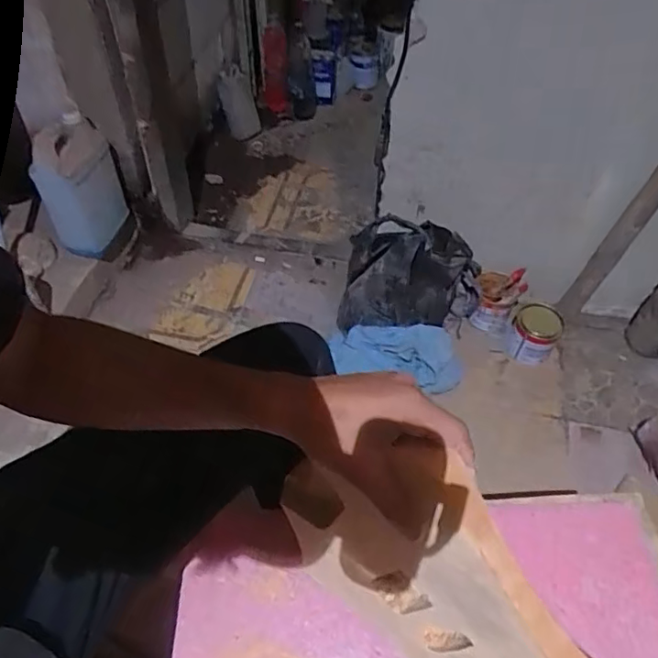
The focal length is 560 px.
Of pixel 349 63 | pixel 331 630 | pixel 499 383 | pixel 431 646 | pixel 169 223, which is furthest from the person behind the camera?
pixel 349 63

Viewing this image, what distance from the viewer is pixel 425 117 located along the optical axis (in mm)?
1260

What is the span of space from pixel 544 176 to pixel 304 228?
2.192 feet

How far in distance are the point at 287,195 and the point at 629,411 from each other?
1073 mm

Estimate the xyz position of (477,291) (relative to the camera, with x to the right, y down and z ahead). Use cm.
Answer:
(36.7, -9.1, 137.1)

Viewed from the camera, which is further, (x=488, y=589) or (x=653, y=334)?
(x=653, y=334)

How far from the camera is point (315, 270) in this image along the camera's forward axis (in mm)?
1484

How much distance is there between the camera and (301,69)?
1927mm

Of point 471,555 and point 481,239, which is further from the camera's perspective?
point 481,239

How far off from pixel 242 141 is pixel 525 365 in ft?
3.857

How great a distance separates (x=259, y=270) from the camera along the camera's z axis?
4.925ft

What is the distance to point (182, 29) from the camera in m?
1.493

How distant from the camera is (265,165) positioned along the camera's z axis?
1.855m

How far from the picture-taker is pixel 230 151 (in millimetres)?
1819

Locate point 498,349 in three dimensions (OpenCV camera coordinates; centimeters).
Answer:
(40.6, 4.9, 132.9)

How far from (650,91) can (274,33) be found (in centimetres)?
128.9

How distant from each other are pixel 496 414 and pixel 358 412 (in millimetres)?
994

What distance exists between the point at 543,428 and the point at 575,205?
20.83 inches

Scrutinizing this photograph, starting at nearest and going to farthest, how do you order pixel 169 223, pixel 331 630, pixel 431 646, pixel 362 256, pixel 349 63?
pixel 431 646 < pixel 331 630 < pixel 362 256 < pixel 169 223 < pixel 349 63

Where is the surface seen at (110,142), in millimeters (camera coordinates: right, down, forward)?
(-518, -442, 1318)

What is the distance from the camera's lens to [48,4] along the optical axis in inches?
43.79

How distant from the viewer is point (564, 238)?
141.5cm

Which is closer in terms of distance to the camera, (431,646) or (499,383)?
(431,646)
